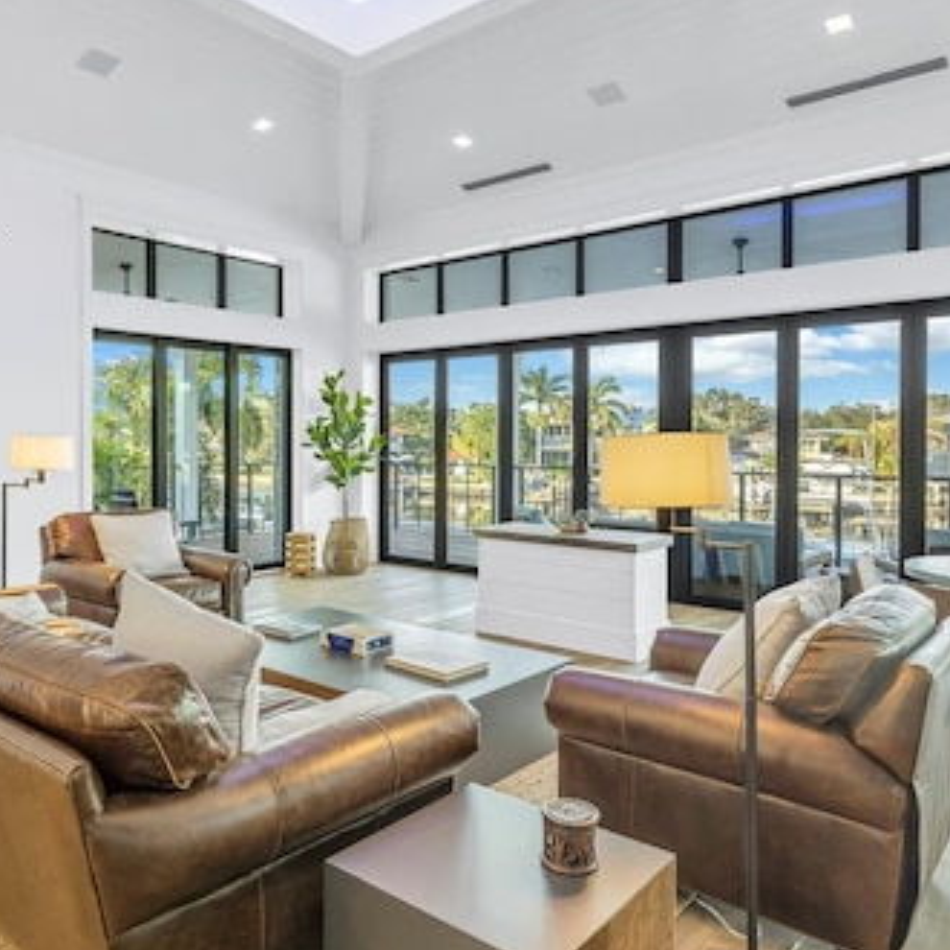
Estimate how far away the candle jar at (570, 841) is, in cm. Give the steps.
Edge pixels: (570, 797), (570, 876)
Physical size ~ 16.0 cm
Apparent size = 876 - 797 = 79 px
Focal length ~ 810 px
Distance = focal length * physical size / apparent size = 810 * 16.0 / 79 = 164.1 cm
